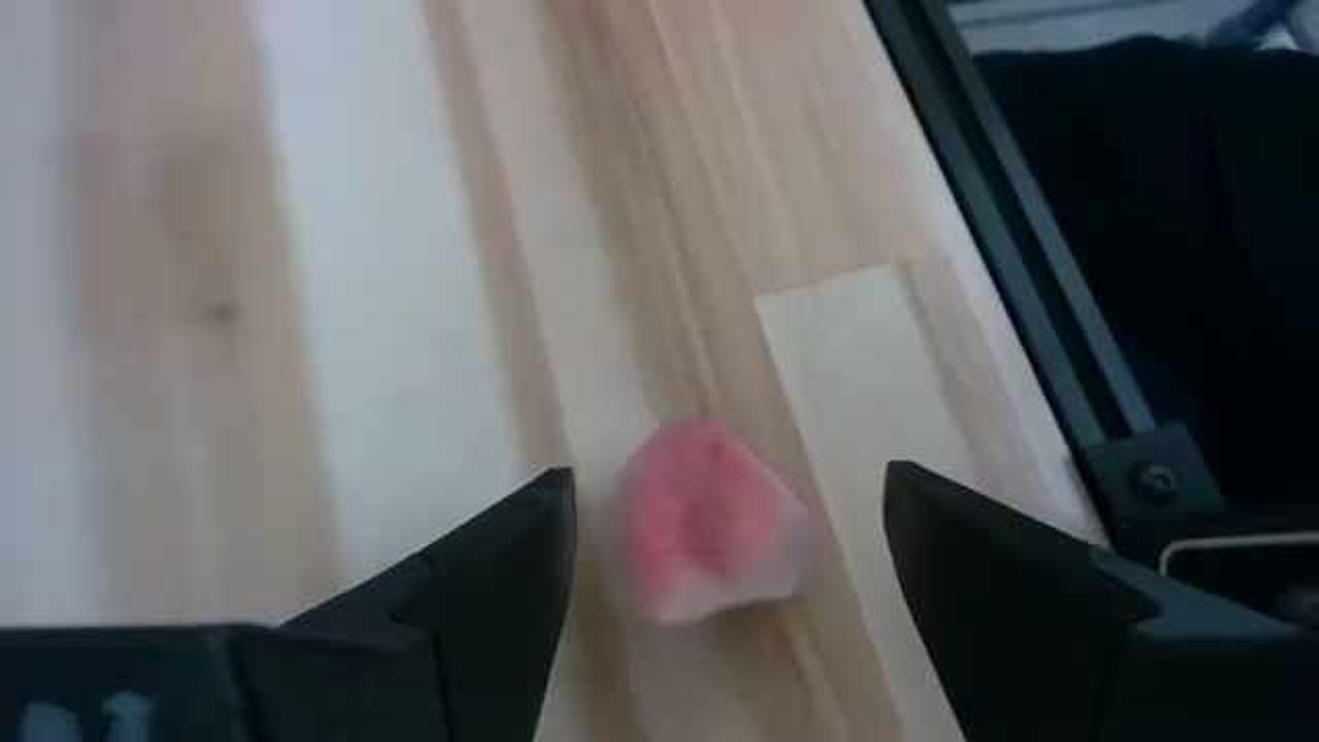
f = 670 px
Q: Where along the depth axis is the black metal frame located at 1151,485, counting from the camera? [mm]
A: ~127mm
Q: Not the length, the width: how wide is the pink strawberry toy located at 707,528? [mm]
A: ~31mm
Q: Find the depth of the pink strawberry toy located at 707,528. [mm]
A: ~113mm
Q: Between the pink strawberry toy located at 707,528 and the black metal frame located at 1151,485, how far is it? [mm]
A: ~87mm
